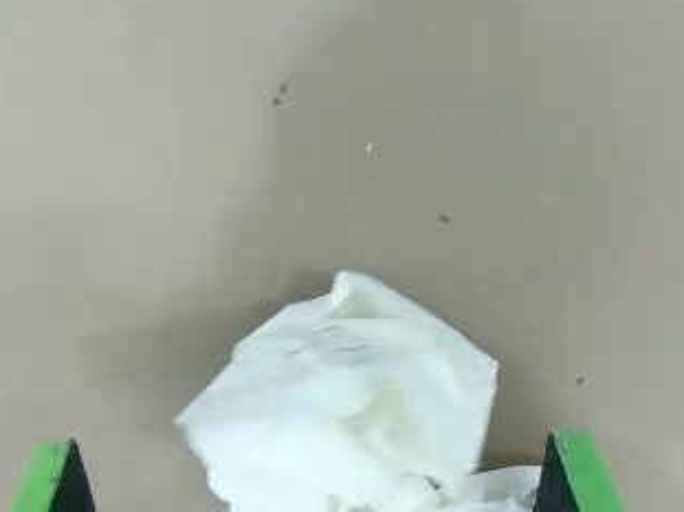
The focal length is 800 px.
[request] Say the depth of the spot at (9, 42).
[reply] The spot at (9, 42) sits about 13.8 cm away.
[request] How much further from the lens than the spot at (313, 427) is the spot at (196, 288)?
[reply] About 2.9 cm.
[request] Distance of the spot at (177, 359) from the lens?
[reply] The camera is 16.3 cm from the spot at (177, 359).
